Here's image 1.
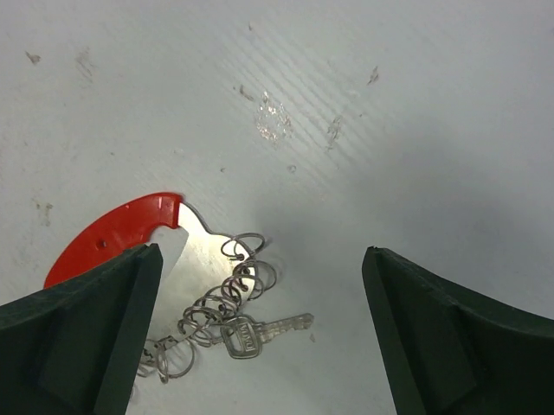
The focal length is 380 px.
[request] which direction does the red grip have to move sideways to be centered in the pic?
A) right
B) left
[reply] A)
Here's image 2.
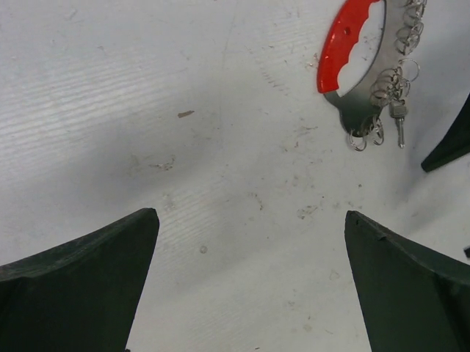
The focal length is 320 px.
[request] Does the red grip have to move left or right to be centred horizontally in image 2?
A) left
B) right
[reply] A)
